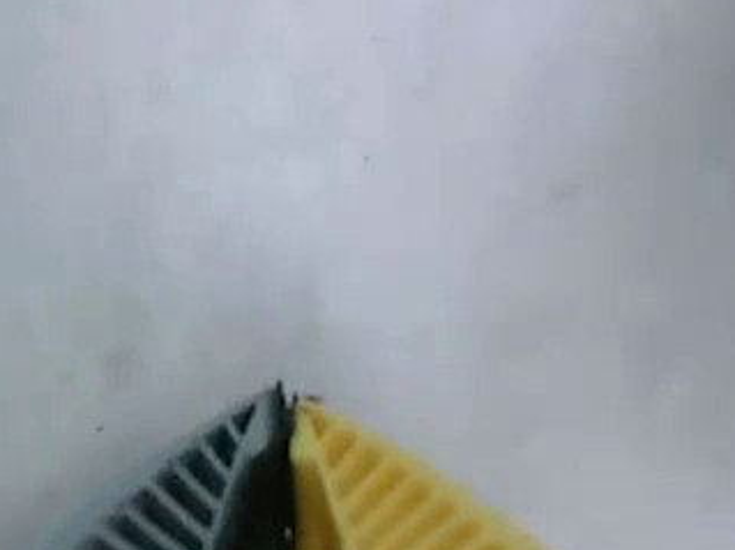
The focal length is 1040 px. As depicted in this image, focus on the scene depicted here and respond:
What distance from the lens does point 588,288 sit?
0.473 ft

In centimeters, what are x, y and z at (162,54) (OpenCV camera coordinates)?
(-3.0, -3.3, 15.2)

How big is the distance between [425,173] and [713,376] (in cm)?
4.8

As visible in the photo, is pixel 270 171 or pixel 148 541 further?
pixel 270 171

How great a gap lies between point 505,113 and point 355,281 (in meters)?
0.03

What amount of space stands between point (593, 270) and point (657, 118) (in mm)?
24

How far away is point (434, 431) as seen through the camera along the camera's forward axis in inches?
5.63

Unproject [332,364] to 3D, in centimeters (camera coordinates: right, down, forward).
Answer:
(-0.5, 1.3, 14.5)

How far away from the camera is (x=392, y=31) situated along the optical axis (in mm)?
150

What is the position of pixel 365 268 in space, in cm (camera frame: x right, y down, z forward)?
(0.0, -0.1, 14.6)

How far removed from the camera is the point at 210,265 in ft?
0.48

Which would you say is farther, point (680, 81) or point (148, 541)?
point (680, 81)

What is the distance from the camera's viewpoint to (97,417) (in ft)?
0.48

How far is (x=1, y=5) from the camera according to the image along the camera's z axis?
15.5 cm

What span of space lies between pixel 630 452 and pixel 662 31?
0.195 feet

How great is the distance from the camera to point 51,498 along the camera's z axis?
0.14m

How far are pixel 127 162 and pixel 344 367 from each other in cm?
4.3

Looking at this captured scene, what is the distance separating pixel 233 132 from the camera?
0.15 m

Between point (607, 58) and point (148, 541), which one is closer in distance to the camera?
point (148, 541)

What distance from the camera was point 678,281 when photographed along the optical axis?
0.470 feet

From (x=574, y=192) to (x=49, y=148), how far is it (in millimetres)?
76
